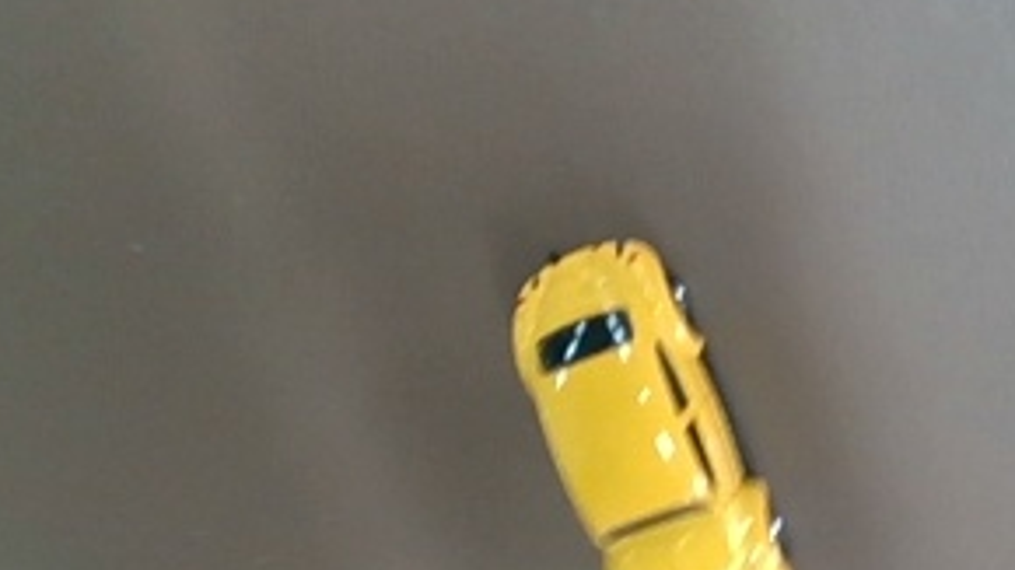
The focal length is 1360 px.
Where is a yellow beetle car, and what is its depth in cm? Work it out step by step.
Pixel: (666, 494)
Edges: (561, 471), (723, 405)
Size in pixels = sqrt((723 - 561)^2 + (471 - 405)^2) = 175 px
Physical size ≈ 4.6 cm
Depth = focal length * physical size / size in pixels = 1360 * 4.6 / 175 = 35.7 cm
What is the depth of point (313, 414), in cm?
39.1
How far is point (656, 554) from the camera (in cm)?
35.2
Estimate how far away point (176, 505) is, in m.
0.407
